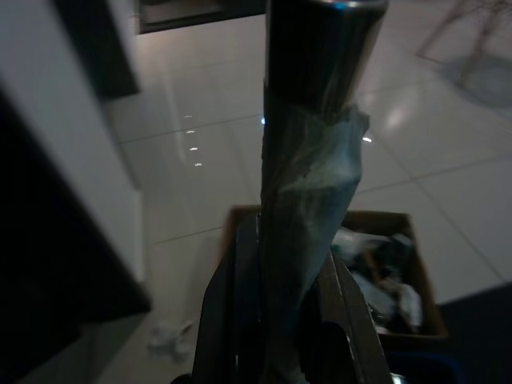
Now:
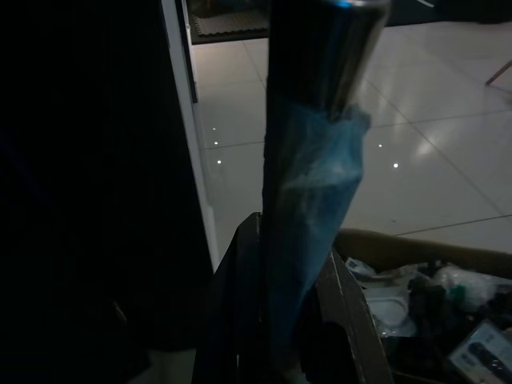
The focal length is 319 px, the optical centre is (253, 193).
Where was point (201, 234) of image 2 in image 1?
[79, 210]
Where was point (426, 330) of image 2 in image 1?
hidden
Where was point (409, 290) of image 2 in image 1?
hidden
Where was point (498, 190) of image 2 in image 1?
[414, 155]
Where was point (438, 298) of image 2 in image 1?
hidden
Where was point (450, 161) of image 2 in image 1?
[374, 131]
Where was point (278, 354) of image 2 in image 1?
on the gripper
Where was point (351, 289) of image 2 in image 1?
on the gripper
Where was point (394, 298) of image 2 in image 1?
hidden
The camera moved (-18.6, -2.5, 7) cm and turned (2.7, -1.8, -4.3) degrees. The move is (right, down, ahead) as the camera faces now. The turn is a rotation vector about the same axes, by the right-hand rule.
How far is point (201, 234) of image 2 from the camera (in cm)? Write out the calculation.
Same point in image 1: (79, 210)
Lens distortion: small
With the camera's turn undone = (79, 210) rotated by (-2.7, 1.8, 4.3) degrees = (90, 212)
Parallax in x = 90 - 201 = -111 px
Pixels from centre = 90 - 253 = -163 px
Depth = (focal length × move right - pixels from centre × move ahead) / parallax = (319 × (-18.6) - (-163) × 7) / (-111) = (-5933.4 - (-1141)) / (-111) = -4792.4 / (-111) = 43.2 cm
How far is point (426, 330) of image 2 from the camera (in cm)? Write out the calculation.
Same point in image 1: hidden, so can't triangulate
Estimated depth ≈ 57.3 cm
